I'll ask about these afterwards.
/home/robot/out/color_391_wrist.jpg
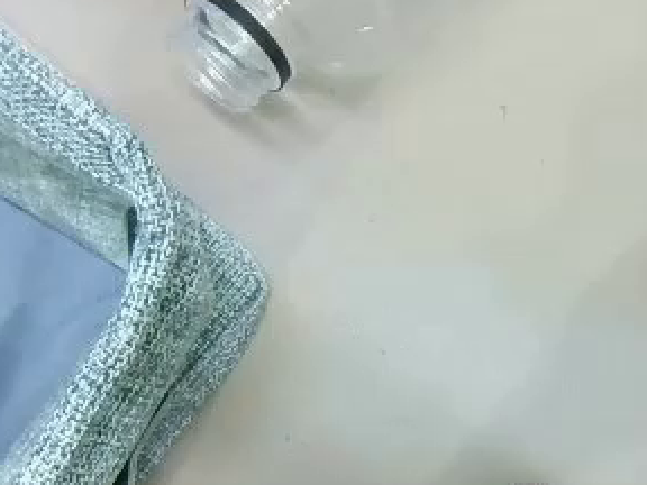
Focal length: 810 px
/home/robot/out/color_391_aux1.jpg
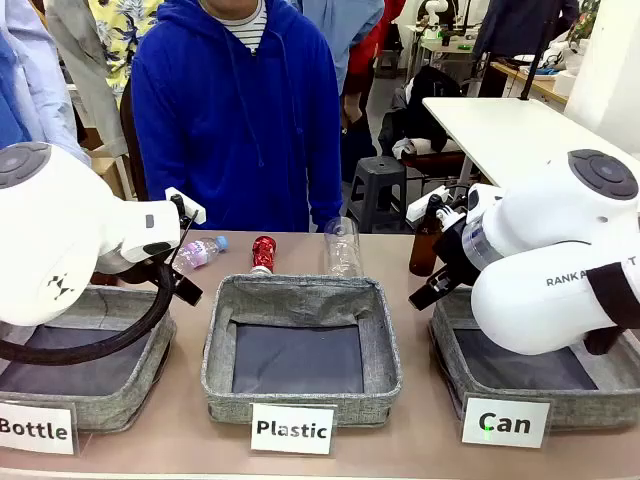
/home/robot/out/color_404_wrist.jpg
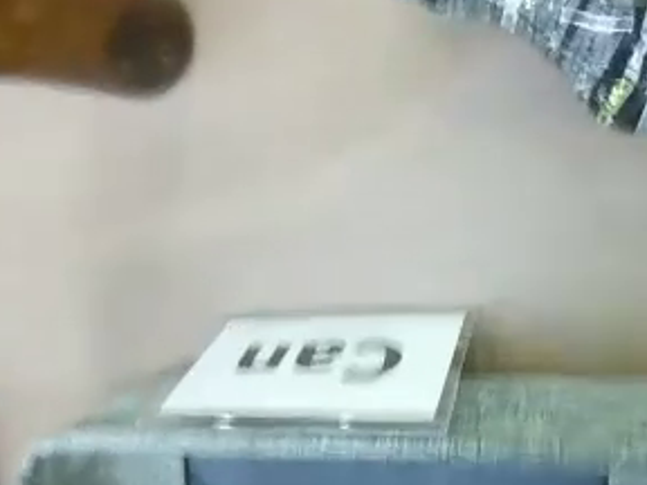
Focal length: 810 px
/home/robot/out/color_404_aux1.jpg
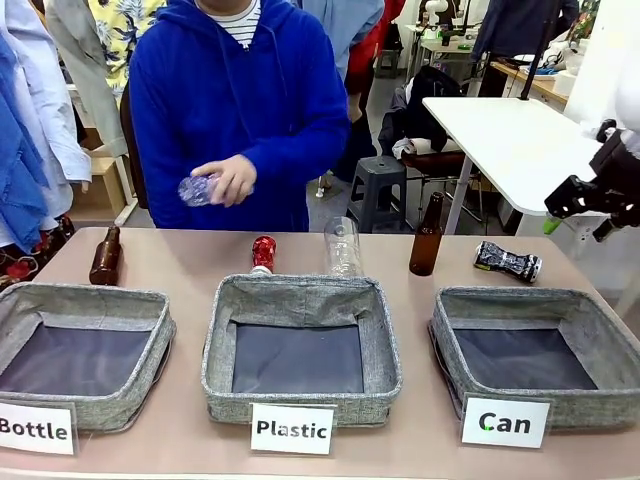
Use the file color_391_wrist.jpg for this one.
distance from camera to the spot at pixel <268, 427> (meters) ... 0.26
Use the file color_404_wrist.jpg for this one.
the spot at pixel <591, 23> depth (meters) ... 0.27
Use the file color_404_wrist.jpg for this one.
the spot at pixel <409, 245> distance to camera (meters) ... 0.34
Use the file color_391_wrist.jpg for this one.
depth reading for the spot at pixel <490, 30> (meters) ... 0.29
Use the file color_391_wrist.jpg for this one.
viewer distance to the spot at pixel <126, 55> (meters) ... 0.29
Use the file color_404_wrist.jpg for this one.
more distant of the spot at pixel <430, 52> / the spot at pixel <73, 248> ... spot at pixel <73, 248>
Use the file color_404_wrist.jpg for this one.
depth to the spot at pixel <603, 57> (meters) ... 0.27
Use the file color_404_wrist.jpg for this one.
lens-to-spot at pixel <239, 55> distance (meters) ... 0.36
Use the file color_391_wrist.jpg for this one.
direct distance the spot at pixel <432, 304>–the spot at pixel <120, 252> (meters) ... 0.10
